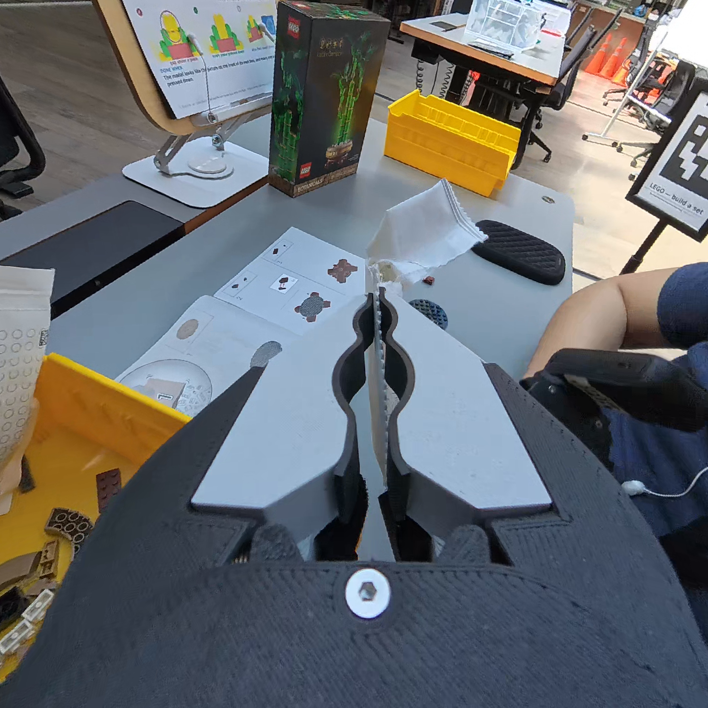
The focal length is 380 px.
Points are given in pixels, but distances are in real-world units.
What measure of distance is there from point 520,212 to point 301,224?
504 mm

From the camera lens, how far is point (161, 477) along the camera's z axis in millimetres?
74

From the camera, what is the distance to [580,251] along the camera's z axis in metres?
2.281

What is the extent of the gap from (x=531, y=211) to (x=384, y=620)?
3.111ft

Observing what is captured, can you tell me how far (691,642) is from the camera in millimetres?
49

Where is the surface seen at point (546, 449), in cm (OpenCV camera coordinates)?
(3.8, 1.8, 7.3)

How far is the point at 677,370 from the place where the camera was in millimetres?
181

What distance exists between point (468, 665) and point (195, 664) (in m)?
0.032

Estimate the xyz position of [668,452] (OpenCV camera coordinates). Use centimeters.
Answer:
(30.2, 9.1, 35.0)

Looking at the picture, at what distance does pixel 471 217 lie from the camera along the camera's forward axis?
2.455 feet

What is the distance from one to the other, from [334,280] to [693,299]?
1.425 feet

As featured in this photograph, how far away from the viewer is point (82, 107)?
2235 millimetres

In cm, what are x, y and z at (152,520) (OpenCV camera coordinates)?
(-3.3, 2.7, 6.8)

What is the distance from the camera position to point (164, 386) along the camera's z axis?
401 mm

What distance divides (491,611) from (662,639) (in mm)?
23

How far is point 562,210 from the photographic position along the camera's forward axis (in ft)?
2.819

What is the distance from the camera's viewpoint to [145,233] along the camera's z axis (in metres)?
0.538

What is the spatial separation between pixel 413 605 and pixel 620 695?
0.024 m
